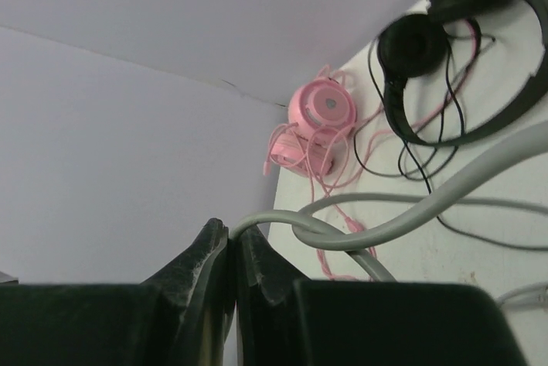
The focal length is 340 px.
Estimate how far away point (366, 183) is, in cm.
45.5
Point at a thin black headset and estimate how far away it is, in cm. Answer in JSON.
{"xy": [412, 48], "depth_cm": 36.2}
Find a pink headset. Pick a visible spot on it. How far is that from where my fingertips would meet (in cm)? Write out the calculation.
Where the fingertips would meet: pixel (231, 226), depth ≈ 14.9 cm
Pink headset: pixel (321, 106), depth ≈ 49.4 cm
Forward = object depth − fingertip depth = 49.4 − 14.9 = 34.5 cm
Right of the fingertips ≈ 12.6 cm
Down from the fingertips ≈ -13.4 cm
Distance = √(forward² + right² + down²) = √(34.5² + 12.6² + (-13.4)²) = 39.1 cm
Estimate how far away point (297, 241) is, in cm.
62.1
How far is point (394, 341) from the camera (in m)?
0.031
